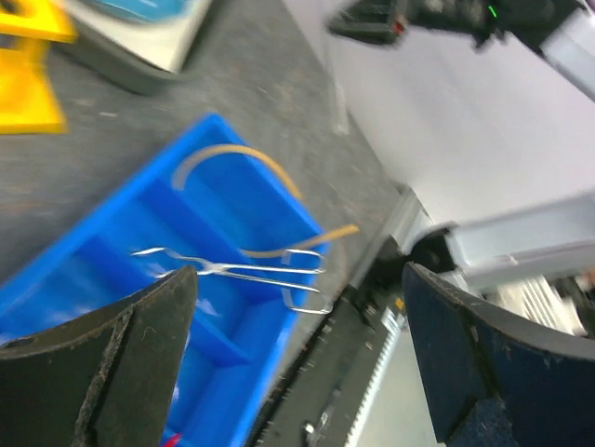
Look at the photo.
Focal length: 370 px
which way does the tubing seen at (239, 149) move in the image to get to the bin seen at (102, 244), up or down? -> down
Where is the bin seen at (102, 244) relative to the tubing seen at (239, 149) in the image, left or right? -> left
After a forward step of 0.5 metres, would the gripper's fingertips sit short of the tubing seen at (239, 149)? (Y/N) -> N
